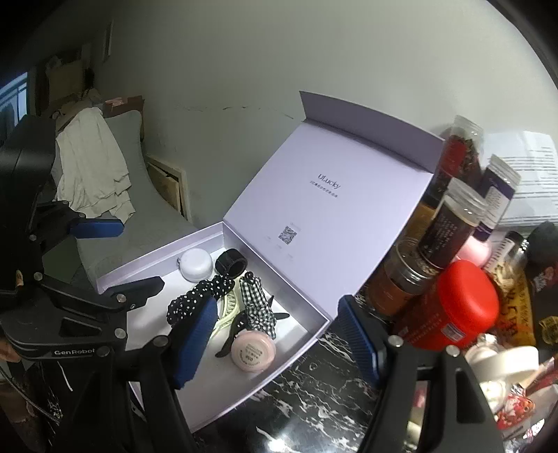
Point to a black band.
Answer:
(230, 266)

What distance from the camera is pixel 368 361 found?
0.07 m

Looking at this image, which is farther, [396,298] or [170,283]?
[170,283]

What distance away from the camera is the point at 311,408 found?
19.6cm

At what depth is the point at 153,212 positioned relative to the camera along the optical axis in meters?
0.79

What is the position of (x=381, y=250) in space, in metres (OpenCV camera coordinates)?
(0.118, 0.011, 0.223)

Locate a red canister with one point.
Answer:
(457, 303)

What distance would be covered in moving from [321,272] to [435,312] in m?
0.15

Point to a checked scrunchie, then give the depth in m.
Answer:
(258,303), 0.245 m

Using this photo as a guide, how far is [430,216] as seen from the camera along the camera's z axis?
0.873 ft

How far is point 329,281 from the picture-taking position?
0.24 m

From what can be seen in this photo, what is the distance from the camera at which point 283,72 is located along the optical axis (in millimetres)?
363

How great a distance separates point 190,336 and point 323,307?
187 mm

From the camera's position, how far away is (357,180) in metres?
0.26

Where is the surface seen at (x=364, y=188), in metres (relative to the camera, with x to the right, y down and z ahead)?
(0.110, -0.066, 0.248)

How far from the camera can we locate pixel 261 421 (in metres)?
0.18

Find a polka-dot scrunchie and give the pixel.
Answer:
[195, 296]

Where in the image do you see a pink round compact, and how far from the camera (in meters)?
(252, 350), 0.215 meters

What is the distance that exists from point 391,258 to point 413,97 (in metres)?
0.28

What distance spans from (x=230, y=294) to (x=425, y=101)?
1.459 ft

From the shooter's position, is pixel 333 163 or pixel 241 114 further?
pixel 241 114

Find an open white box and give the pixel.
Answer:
[307,334]

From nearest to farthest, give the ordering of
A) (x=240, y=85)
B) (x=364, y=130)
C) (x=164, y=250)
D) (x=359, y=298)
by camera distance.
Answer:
(x=364, y=130)
(x=164, y=250)
(x=359, y=298)
(x=240, y=85)
